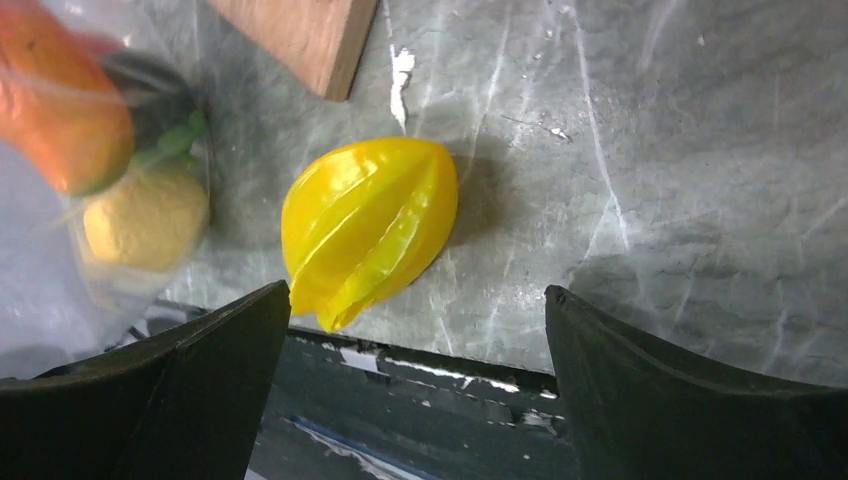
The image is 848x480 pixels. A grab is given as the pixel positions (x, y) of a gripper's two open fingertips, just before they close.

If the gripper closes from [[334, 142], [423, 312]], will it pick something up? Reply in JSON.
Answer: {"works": true}

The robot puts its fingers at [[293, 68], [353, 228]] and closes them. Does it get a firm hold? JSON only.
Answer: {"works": false, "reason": "finger_hits_object"}

